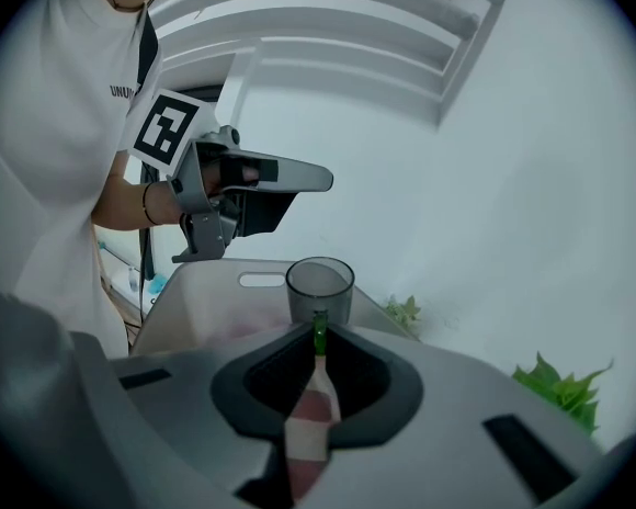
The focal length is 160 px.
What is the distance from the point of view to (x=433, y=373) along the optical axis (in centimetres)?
4.9

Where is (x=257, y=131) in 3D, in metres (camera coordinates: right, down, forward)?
(-0.243, -0.478, 0.530)

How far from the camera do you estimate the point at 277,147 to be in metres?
0.554

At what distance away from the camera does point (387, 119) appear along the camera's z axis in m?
0.517

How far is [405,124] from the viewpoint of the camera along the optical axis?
519 mm

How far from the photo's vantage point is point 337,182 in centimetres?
60.4

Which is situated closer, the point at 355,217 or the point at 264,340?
the point at 264,340

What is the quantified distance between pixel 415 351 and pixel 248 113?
0.810 meters

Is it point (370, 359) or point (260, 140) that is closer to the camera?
point (370, 359)

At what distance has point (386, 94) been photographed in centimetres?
47.9

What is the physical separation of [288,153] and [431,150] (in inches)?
23.64

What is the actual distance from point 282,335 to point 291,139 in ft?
2.194

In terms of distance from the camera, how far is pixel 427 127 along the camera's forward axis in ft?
1.673

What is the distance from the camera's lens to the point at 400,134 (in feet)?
1.755

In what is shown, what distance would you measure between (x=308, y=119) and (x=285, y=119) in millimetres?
90

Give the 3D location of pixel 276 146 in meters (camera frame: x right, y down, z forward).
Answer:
(-0.161, -0.413, 0.553)

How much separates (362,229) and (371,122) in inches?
17.63

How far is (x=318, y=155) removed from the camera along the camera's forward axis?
22.30 inches

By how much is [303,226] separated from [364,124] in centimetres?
48.4

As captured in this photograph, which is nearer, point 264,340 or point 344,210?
point 264,340

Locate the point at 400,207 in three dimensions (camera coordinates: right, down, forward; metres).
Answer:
(0.349, -0.193, 0.635)
